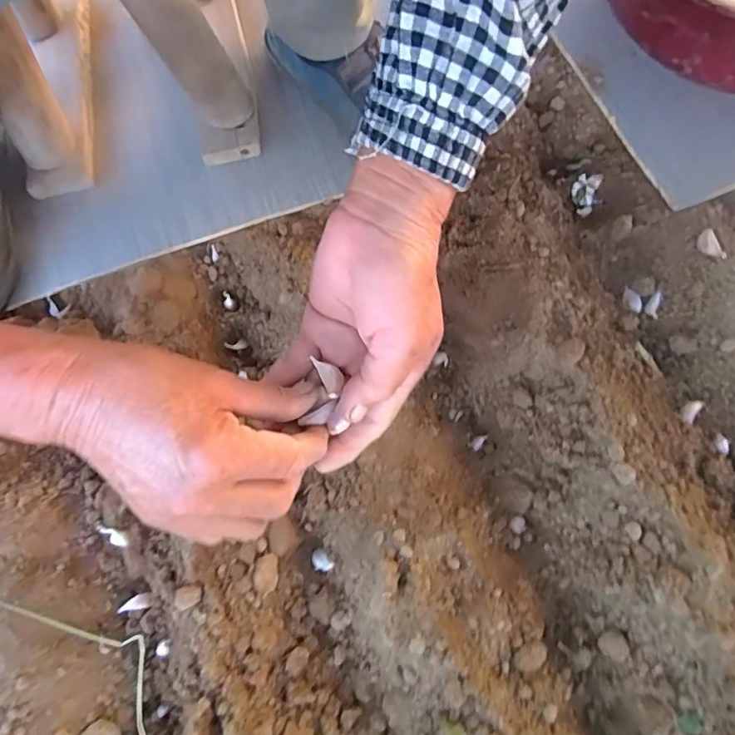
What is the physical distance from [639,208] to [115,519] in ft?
1.525

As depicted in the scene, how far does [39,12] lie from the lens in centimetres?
45.8

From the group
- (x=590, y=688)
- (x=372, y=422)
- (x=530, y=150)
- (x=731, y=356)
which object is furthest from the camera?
(x=530, y=150)

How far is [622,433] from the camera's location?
33.6 centimetres

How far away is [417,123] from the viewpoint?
0.236 metres

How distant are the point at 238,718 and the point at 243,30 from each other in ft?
1.859

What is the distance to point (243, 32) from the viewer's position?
0.490 meters

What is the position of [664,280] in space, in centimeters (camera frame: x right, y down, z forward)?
(22.7, -6.6, 39.0)

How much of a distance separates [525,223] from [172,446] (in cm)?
30.1

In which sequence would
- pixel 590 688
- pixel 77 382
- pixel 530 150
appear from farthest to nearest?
1. pixel 530 150
2. pixel 590 688
3. pixel 77 382

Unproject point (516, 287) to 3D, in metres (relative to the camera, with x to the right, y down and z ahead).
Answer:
(0.109, -0.059, 0.375)

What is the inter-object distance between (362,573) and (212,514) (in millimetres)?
138

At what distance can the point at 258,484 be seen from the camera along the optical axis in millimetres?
254

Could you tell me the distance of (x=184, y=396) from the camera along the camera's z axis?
238 millimetres

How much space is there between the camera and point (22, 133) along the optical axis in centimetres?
41.0

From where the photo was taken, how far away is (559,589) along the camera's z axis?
342 millimetres

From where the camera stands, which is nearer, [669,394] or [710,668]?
[710,668]

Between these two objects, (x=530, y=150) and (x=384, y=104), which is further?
(x=530, y=150)

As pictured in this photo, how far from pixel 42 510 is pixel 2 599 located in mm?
62

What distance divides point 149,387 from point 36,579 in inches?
8.57

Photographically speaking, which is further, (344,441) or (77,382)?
(344,441)

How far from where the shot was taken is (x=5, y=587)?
0.339 meters

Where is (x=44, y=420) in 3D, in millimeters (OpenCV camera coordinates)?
(-150, 24, 237)
